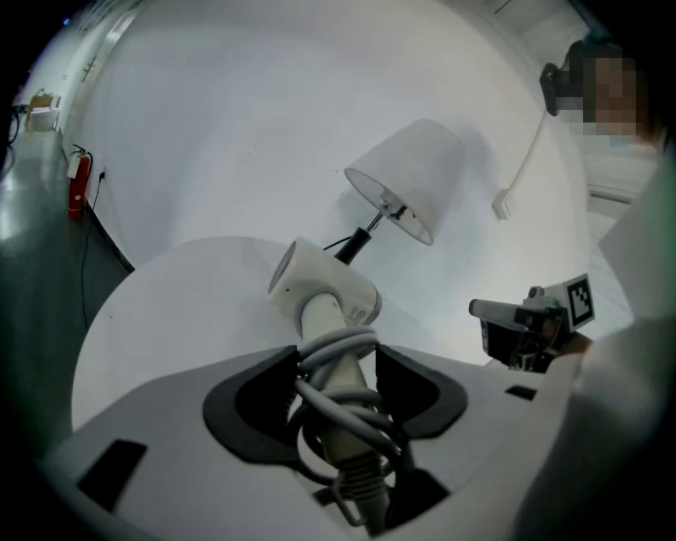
Question: How far does the hair dryer seen at (323, 282) lie from the point of view of this shot (inches)? Answer in JSON.
Answer: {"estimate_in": 5}

Question: Using depth, how far is the hair dryer seen at (323, 282) from pixel (401, 263) (inches)? Answer in JSON.
Answer: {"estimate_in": 17}

Question: I'd like the distance from the camera to pixel (473, 180). [inches] Answer in JSON.
Answer: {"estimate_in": 16}

Question: Compute the depth of pixel (409, 201) in camera coordinates. [inches] Answer in JSON.
Answer: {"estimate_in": 8}

Question: Could you work out the distance between pixel (254, 229) and pixel (473, 180) (inches)? Answer in JSON.
Answer: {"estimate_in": 29}

Question: Need depth of pixel (254, 229) from the camera. [inches] Answer in JSON.
Answer: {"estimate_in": 18}

Question: Tell me how far it is between pixel (373, 125) and pixel (409, 201). [inches] Answer in JSON.
Answer: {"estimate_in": 14}

Question: How far away does pixel (373, 125) sit from the point where this was shot (inches)? Answer in JSON.
Answer: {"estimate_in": 14}

